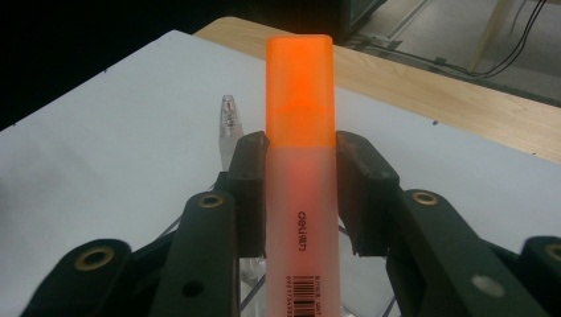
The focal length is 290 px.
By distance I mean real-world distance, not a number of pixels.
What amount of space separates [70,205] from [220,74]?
0.704ft

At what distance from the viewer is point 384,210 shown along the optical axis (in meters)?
0.078

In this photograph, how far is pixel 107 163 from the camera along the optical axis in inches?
11.33

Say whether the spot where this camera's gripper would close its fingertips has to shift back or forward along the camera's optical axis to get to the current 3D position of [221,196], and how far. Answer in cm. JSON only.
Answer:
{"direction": "back", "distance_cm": 3.8}

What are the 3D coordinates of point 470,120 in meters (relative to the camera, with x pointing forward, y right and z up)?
(0.295, 0.196, 0.039)

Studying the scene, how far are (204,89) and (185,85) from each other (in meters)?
0.028

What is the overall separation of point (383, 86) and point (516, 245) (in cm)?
21.1

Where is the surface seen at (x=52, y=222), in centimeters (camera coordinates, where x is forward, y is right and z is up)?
(24.9, -19.9, -5.6)

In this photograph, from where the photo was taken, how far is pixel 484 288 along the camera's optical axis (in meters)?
0.048

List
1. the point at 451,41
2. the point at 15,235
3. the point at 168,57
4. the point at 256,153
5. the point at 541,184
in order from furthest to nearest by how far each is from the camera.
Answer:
the point at 451,41, the point at 168,57, the point at 15,235, the point at 541,184, the point at 256,153

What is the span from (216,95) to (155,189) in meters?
0.134

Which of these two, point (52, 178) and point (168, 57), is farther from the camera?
point (168, 57)

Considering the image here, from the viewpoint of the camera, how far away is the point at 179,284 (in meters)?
0.049

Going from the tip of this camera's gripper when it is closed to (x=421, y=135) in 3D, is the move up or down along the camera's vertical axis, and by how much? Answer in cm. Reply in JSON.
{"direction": "up", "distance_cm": 2.8}

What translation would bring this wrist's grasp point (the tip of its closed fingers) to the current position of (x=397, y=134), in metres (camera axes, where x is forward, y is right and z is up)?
(0.156, 0.101, 0.029)

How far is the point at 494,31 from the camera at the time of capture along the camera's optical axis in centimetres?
126.9

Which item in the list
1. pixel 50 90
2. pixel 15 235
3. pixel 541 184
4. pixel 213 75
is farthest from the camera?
pixel 50 90

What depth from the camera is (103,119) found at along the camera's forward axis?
0.333 m

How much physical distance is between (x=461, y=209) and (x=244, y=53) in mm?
340

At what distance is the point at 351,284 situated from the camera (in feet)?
0.628

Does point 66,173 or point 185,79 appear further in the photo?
point 185,79

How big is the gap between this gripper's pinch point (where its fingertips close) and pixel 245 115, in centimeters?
20.9

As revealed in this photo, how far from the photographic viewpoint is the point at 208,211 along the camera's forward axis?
0.224 feet

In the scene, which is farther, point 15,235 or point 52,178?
point 52,178

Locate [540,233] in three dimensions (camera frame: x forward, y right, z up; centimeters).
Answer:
(19.8, 18.0, -5.2)

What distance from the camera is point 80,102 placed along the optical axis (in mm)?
361

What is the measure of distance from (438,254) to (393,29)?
1.910m
